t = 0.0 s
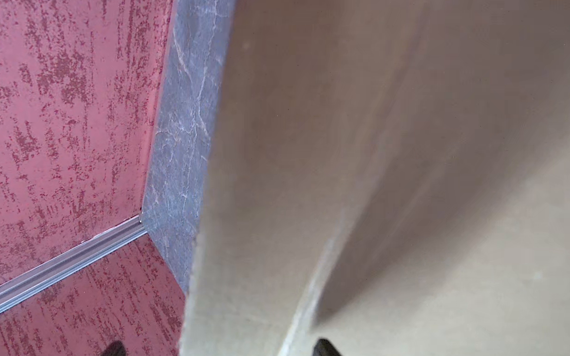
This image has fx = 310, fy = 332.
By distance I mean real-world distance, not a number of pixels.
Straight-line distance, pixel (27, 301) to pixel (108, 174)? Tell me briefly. Best guess: 308mm.
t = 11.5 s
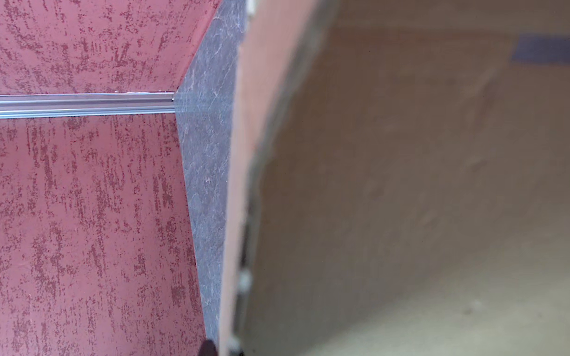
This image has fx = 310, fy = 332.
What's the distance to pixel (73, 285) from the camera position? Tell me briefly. About 556mm.
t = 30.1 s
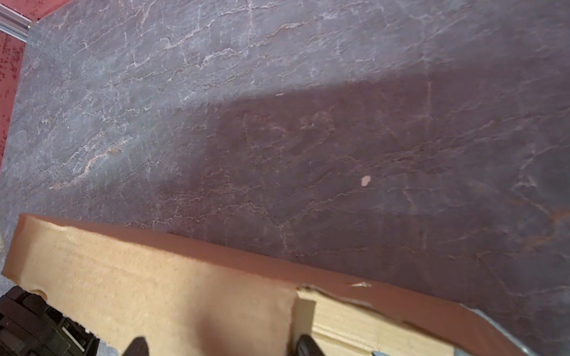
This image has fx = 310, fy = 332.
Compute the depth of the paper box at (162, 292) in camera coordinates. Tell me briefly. 111mm.
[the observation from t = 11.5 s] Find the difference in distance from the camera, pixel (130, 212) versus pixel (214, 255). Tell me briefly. It's 104mm farther away.
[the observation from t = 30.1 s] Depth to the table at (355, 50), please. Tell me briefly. Its depth is about 253mm.
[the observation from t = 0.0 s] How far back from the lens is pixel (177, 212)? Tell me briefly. 494mm or so.
